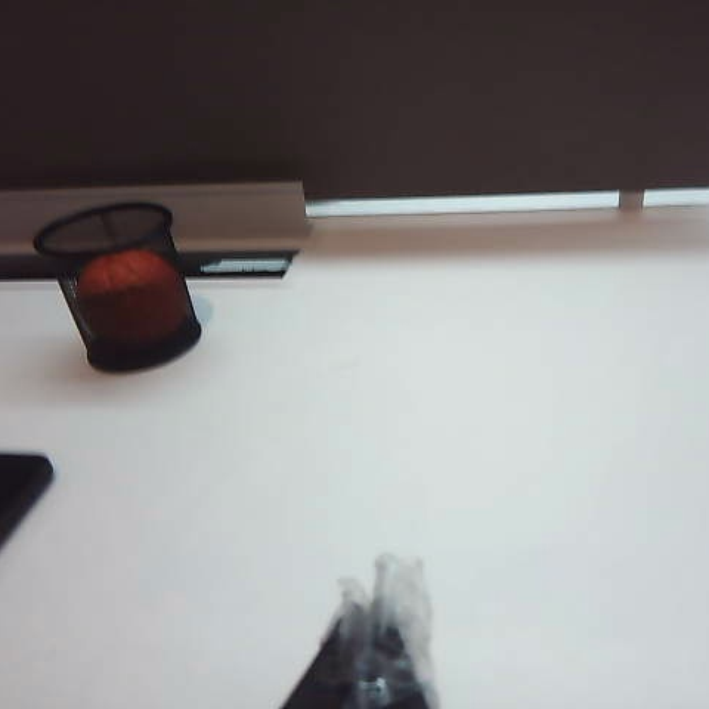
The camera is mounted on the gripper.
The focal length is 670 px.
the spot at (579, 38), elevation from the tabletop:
0.163 metres.
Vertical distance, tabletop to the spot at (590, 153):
0.062 metres.
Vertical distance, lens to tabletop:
0.267 metres.
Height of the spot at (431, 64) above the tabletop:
0.149 metres.
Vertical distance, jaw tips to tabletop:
0.184 metres.
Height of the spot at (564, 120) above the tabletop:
0.094 metres.
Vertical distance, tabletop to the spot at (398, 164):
0.059 metres.
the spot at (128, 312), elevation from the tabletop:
0.046 metres.
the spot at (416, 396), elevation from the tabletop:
0.000 metres.
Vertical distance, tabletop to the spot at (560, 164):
0.052 metres.
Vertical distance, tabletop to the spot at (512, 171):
0.047 metres.
